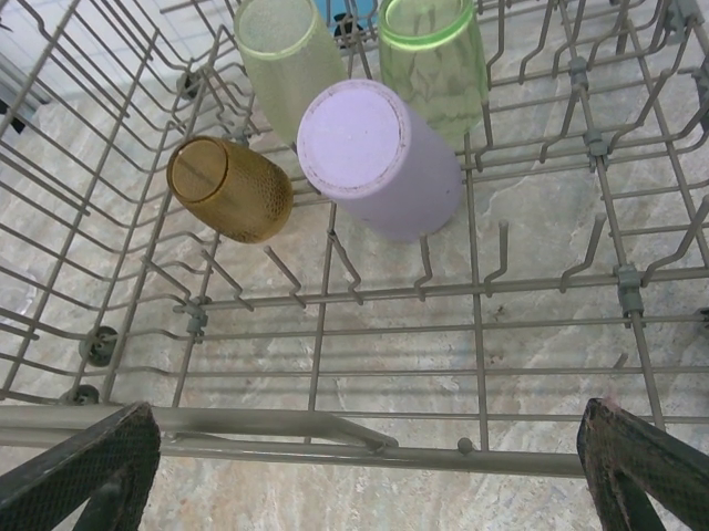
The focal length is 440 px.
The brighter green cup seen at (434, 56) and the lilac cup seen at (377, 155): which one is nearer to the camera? lilac cup
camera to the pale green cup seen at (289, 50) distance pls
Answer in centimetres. 27.8
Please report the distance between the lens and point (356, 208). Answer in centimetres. 23.0
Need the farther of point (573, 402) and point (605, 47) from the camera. point (605, 47)
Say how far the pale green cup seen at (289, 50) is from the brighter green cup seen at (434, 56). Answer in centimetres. 9.3
